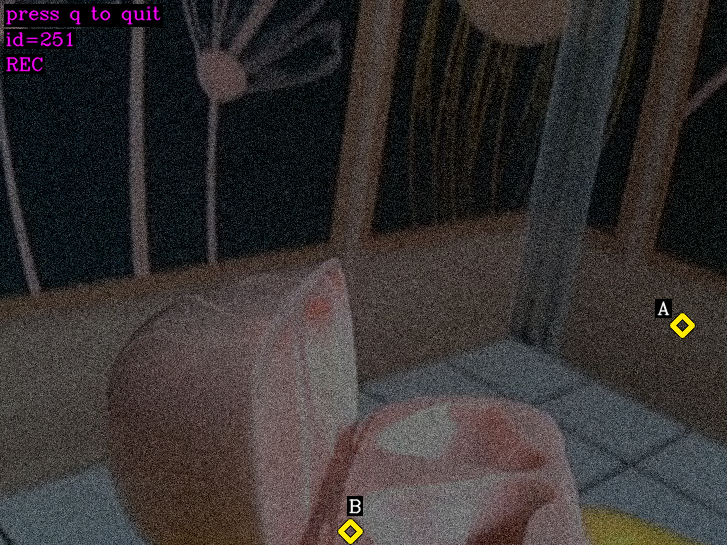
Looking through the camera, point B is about 7 centimetres away.
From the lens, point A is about 86 centimetres away.
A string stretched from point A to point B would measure 84 centimetres.
